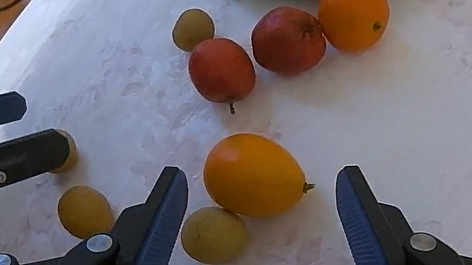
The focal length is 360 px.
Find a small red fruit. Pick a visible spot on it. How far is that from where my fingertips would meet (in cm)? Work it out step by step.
Where the fingertips would meet: pixel (266, 181), depth ≈ 12.9 cm
Small red fruit: pixel (289, 43), depth ≈ 15.4 cm
Ahead = object depth - fingertip depth = 15.4 - 12.9 = 2.5 cm
Right of the fingertips ≈ 1.0 cm
Down from the fingertips ≈ -5.4 cm
Distance = √(ahead² + right² + down²) = √(2.5² + 1.0² + (-5.4)²) = 6.0 cm
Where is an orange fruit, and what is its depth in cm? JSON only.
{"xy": [353, 14], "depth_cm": 15.3}
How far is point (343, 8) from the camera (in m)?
0.154
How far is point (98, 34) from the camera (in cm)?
23.7
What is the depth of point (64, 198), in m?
0.143
